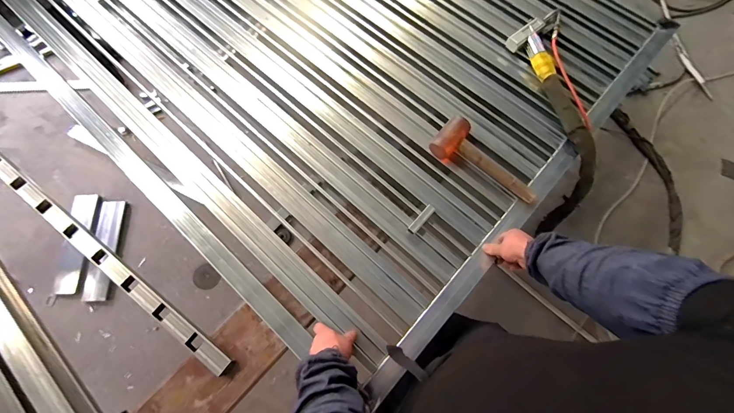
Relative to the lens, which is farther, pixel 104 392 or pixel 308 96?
pixel 104 392

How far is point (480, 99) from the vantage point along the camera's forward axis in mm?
976

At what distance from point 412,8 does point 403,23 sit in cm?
7.1

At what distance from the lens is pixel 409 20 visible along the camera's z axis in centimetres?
109.1

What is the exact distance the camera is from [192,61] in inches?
40.37

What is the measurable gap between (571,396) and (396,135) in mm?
749

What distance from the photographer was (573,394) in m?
0.265

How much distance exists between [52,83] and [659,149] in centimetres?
280.0

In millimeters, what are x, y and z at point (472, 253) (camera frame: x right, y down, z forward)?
(254, 113, 812)

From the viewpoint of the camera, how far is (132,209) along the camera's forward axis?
1691 millimetres

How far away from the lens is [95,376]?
1353 millimetres

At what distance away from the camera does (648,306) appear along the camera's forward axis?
1.266 ft

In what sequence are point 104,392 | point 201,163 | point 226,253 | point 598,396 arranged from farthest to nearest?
1. point 104,392
2. point 201,163
3. point 226,253
4. point 598,396

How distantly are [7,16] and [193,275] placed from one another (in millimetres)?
1110

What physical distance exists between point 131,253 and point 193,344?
1.069m

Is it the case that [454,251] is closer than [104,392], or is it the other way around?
[454,251]

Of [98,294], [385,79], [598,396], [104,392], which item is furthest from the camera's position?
[98,294]

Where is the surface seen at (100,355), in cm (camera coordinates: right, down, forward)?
(-111.0, 62.0, 140.8)

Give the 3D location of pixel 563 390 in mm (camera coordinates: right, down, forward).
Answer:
(159, 149, 274)

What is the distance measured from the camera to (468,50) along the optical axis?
1.055m

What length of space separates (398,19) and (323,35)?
247 millimetres

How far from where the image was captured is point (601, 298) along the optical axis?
45.3cm
